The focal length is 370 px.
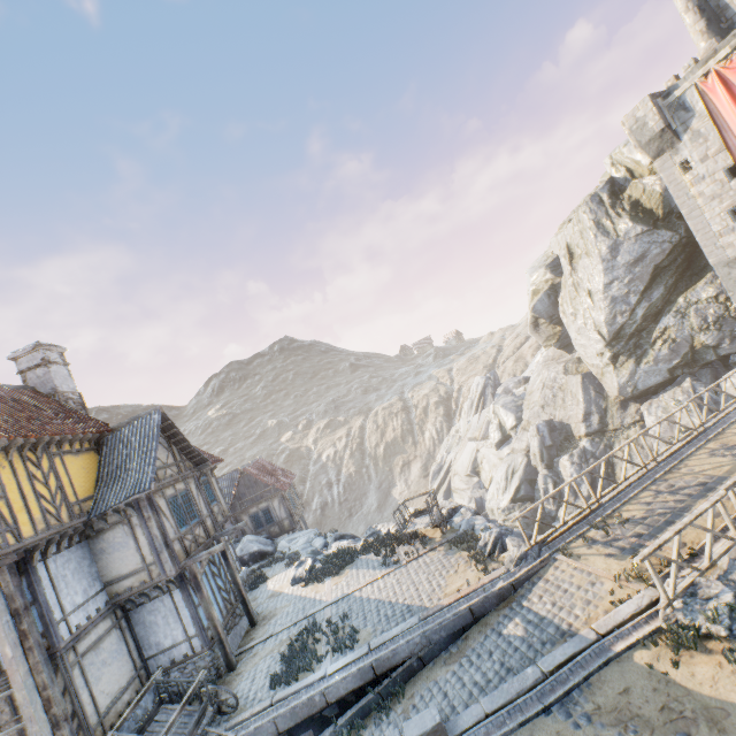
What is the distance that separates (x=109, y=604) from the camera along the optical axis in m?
12.5

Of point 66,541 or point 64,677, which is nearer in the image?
point 64,677

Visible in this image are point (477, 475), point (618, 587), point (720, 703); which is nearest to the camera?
point (720, 703)

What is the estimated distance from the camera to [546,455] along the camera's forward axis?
3141 centimetres

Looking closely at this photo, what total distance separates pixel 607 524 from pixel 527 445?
25.0 m

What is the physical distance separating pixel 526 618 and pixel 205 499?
13.5 meters

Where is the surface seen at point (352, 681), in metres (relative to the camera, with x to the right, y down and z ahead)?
(-0.42, 8.56, 10.05)

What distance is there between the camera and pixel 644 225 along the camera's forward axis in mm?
22875

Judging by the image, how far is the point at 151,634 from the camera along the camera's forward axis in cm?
1306

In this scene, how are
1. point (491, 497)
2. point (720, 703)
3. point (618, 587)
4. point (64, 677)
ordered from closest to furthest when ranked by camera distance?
point (720, 703) < point (618, 587) < point (64, 677) < point (491, 497)

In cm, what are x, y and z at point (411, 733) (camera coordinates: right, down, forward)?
(82, 694, 700)

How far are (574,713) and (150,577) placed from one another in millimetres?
12755

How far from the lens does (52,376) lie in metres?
15.7

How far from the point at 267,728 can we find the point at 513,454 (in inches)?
1230

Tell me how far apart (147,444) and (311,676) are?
970 cm

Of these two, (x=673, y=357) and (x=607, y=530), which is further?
(x=673, y=357)

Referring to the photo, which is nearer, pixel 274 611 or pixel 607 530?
pixel 607 530

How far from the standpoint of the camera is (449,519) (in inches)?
664

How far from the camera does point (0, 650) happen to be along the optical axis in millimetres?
9219

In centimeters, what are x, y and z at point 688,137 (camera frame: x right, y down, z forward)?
(1618, -1165, 1859)

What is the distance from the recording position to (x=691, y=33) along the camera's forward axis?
67.3 feet

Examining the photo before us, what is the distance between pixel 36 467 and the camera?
37.2ft

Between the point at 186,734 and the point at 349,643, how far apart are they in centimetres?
465
